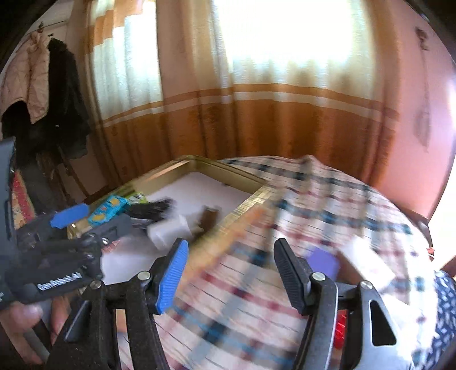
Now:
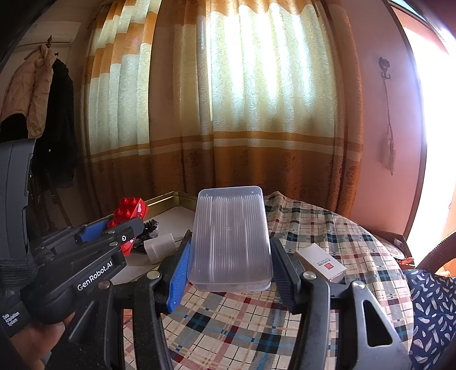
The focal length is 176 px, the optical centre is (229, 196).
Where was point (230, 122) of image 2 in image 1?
[252, 74]
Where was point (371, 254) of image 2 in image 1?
[410, 253]
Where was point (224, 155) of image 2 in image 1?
[247, 109]
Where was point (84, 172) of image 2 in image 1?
[98, 139]
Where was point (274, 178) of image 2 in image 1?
[304, 138]
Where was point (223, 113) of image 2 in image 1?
[244, 64]
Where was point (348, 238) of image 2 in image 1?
[389, 227]
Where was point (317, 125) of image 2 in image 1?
[352, 84]
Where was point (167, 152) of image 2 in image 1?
[183, 108]
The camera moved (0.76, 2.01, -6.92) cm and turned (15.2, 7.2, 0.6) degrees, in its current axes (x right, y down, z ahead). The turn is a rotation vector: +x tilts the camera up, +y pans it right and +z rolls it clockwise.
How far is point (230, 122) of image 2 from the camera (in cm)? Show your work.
Same point in image 1: (252, 74)
Lens distortion: too large to triangulate
Depth ≈ 71.1 cm
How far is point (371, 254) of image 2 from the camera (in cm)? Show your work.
Same point in image 1: (410, 253)
Lens distortion: too large to triangulate
Depth ≈ 21.7 cm
